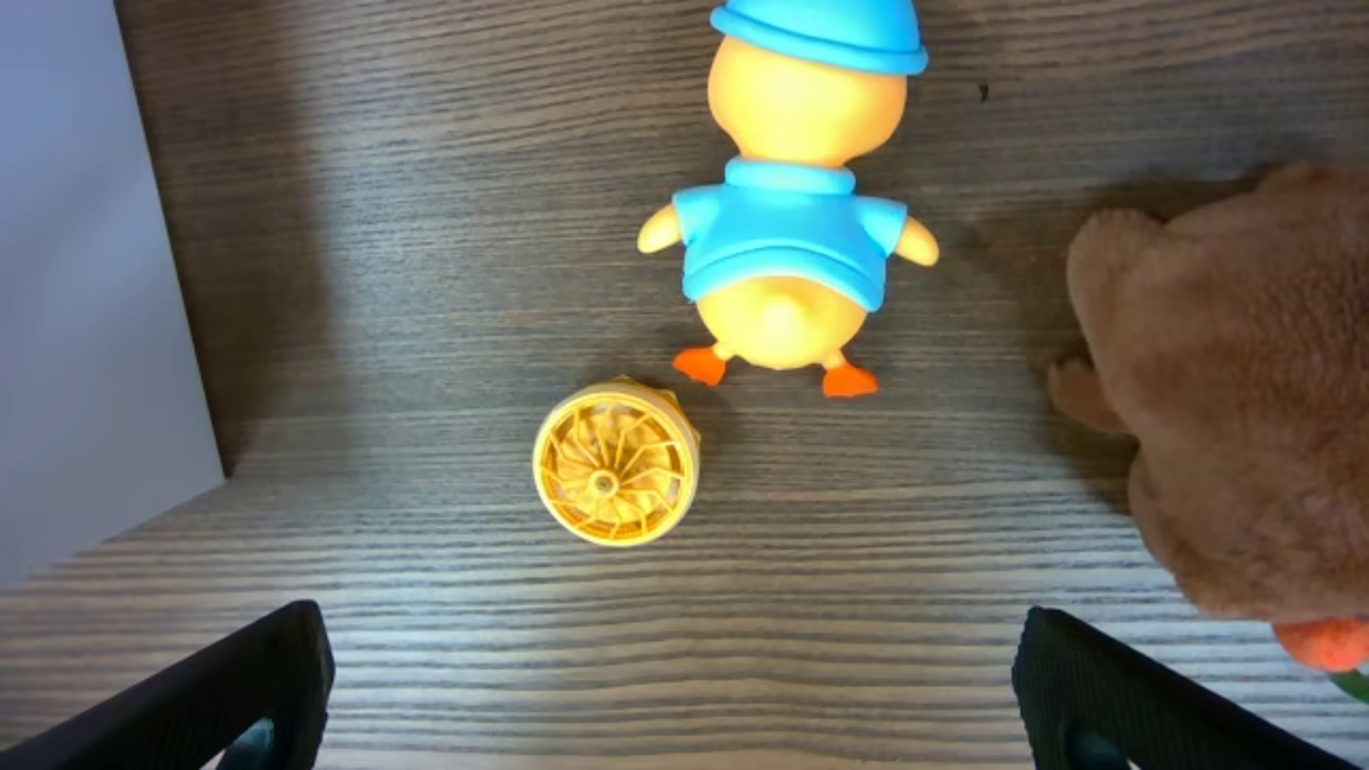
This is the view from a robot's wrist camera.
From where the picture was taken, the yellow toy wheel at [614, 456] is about 212 millimetres away.
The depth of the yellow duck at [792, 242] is 170 millimetres.
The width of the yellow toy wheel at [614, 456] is 51 millimetres.
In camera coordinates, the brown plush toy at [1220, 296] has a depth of 146 millimetres.
